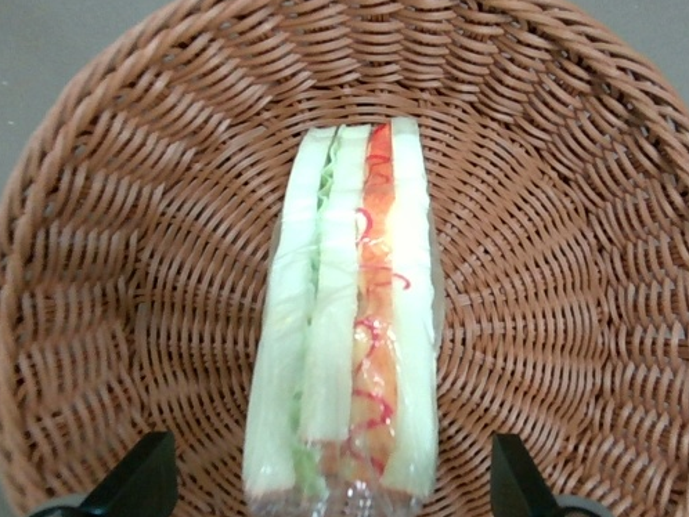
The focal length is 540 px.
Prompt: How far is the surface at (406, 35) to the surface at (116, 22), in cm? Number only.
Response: 13.3

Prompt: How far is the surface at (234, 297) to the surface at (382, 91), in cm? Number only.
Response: 11.3

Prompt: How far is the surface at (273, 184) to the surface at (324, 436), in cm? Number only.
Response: 13.5

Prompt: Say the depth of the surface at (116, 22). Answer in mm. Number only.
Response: 249

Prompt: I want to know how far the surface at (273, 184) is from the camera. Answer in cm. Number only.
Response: 23.8

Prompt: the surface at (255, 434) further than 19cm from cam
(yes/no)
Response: No

